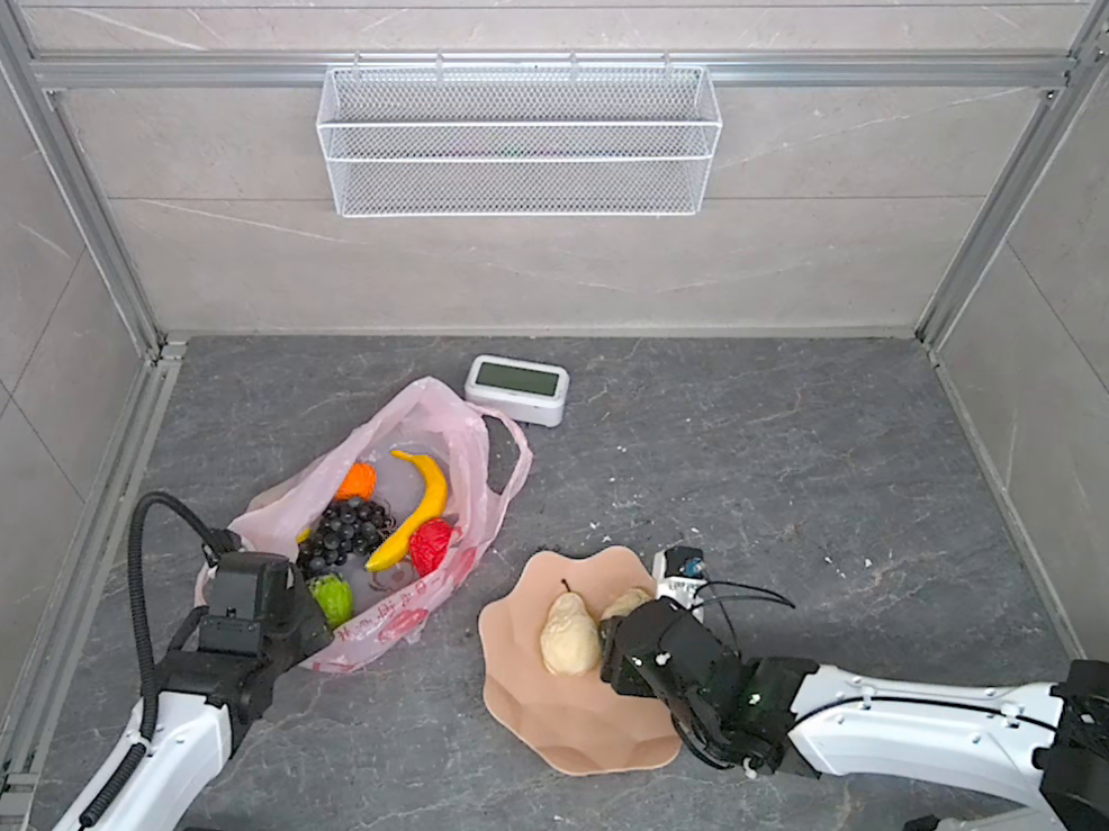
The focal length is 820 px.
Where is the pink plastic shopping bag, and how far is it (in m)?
(479, 460), 0.948 m
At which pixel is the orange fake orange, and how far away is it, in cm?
(360, 482), 100.6 cm
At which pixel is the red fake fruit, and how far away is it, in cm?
(426, 541), 93.3 cm
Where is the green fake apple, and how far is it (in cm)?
(335, 596), 89.4 cm
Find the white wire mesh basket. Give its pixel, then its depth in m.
(443, 150), 1.026 m
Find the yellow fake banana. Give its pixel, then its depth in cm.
(426, 512), 100.0 cm
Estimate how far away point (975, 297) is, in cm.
119.0
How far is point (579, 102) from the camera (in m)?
0.947
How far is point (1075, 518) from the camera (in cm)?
99.0
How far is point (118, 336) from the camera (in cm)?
121.1
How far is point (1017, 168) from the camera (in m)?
1.031
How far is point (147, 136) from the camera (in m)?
1.014
